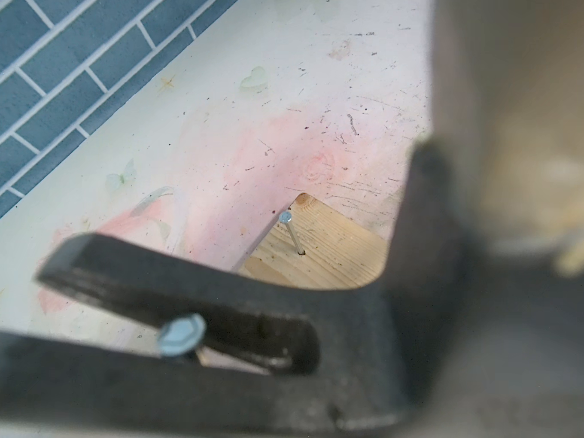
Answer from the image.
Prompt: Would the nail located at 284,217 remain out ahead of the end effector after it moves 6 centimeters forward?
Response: Yes.

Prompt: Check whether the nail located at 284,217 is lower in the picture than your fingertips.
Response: No.

